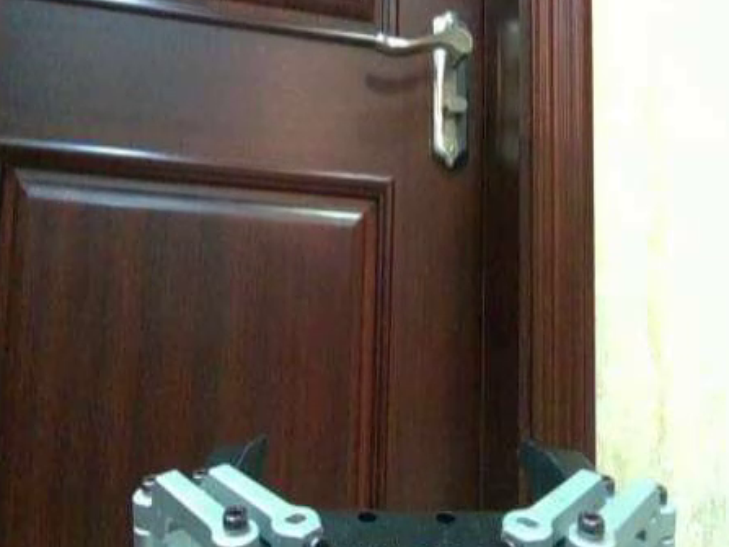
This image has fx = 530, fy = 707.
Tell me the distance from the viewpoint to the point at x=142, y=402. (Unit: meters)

0.573 m

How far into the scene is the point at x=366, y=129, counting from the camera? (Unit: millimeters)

639 mm

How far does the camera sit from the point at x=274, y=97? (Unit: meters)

0.624 m

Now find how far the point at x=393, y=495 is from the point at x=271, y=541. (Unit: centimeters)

49.3 cm

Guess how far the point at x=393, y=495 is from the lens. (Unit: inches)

23.8 in

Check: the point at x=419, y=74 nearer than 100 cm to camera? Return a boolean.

true

